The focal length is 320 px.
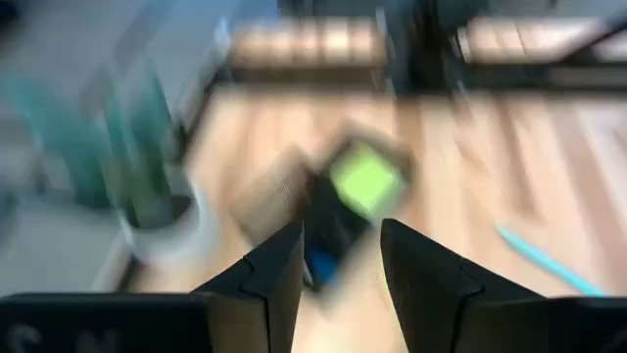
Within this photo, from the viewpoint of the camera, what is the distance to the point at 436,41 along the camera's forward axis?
46.7cm

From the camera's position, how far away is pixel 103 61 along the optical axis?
7.221 feet

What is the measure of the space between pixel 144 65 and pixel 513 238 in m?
2.392

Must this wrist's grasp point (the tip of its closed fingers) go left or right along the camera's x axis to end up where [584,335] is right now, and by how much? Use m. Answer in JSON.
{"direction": "right", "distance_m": 0.021}

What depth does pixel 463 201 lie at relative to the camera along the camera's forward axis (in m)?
0.408

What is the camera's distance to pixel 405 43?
544mm

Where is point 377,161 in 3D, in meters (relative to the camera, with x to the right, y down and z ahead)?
(0.084, -0.025, 0.429)

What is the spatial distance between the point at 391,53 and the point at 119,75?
85.52 inches

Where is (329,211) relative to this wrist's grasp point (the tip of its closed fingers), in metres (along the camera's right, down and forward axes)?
(0.007, 0.020, 0.284)

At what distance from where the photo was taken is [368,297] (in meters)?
0.357

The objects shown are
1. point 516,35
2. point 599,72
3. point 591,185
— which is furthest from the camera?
point 516,35

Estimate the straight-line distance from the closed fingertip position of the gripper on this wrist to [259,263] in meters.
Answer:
0.044

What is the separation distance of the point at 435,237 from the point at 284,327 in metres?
0.349

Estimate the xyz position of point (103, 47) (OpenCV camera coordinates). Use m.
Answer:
(-1.551, -0.965, 2.292)

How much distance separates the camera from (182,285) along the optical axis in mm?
387

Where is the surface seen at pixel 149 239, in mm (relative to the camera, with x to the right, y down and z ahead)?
(-181, 65, 344)

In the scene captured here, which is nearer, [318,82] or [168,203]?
[168,203]

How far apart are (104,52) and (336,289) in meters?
2.648

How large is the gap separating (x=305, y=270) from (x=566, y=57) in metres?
0.540

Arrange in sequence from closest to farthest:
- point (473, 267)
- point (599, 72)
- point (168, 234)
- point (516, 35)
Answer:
point (473, 267)
point (168, 234)
point (599, 72)
point (516, 35)

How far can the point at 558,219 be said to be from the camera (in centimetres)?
38.2

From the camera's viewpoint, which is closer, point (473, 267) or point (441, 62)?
point (473, 267)

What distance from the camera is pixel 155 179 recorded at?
0.301 meters

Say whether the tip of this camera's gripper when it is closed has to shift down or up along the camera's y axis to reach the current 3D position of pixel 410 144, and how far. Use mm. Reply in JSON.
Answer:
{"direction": "up", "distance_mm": 70}

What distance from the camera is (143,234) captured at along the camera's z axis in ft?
1.143

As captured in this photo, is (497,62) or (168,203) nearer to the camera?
(168,203)

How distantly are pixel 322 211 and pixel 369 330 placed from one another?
0.470 ft
